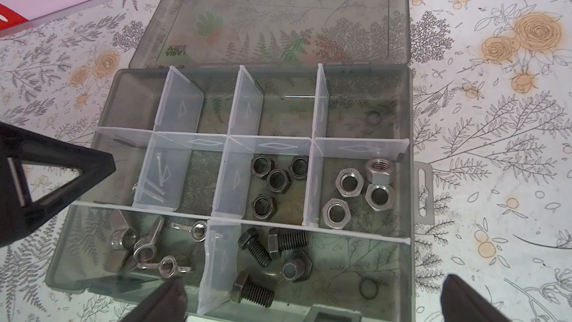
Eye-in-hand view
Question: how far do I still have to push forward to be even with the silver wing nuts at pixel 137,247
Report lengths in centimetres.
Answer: 11

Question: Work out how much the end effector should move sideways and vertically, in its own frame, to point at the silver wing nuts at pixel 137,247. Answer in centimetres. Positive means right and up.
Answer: [-17, -10]

